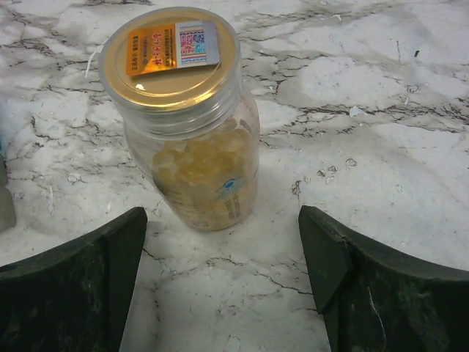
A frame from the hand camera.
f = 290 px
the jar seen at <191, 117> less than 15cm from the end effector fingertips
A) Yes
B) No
A) Yes
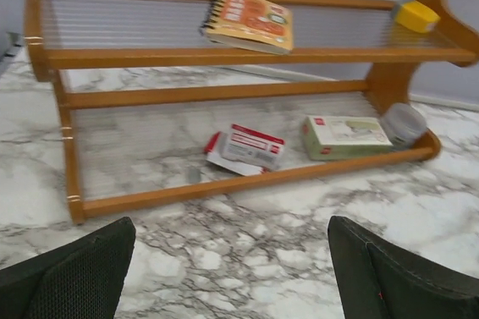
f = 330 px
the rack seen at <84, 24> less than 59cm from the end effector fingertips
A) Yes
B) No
A) Yes
